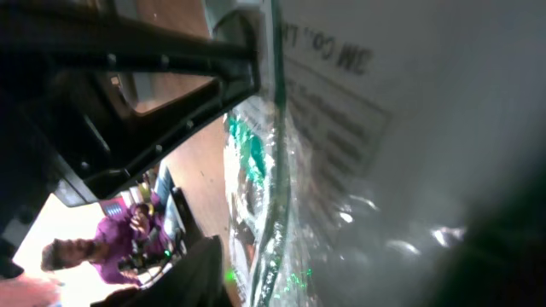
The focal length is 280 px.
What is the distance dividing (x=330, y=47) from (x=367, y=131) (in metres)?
0.026

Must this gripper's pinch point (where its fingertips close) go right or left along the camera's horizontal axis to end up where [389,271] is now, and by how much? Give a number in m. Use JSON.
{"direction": "right", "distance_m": 0.035}

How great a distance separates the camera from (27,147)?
3.55 inches

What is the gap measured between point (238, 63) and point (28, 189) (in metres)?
0.089

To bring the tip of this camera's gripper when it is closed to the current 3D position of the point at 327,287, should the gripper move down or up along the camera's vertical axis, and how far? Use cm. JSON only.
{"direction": "down", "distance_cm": 2.1}

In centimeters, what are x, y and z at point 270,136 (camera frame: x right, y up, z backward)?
(0.0, 0.7, -12.1)

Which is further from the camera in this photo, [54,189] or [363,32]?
[54,189]

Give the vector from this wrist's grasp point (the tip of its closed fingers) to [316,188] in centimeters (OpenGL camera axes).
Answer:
(1.7, 2.2, -0.8)

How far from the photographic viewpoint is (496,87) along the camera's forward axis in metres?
0.046

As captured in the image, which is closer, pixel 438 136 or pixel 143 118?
pixel 438 136

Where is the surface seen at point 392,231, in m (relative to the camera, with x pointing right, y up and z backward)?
(0.033, -0.021, -0.075)

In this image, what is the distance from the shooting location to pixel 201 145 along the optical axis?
0.259 meters

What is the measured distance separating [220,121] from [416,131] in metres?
0.144

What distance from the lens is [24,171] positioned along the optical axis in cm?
9.6

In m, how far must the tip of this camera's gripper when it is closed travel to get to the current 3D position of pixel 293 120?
0.048

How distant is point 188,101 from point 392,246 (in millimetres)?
94

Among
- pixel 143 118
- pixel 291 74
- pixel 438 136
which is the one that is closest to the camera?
pixel 438 136

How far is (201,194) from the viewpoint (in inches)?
12.99

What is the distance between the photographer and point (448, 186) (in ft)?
0.190

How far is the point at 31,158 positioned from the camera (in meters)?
0.093

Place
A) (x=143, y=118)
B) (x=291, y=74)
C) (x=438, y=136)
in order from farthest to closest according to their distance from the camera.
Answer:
(x=143, y=118) > (x=291, y=74) > (x=438, y=136)

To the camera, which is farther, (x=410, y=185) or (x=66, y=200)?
(x=66, y=200)

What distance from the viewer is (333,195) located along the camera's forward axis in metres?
0.095

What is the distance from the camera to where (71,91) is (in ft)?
0.294

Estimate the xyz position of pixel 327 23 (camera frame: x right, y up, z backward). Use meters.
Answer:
(0.015, 0.035, -0.076)

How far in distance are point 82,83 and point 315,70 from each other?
0.267ft
